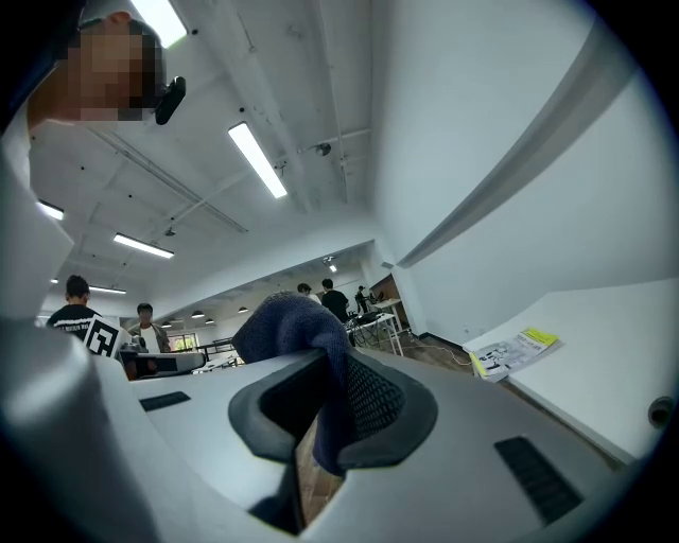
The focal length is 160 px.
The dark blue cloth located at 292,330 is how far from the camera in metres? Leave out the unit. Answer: 0.10
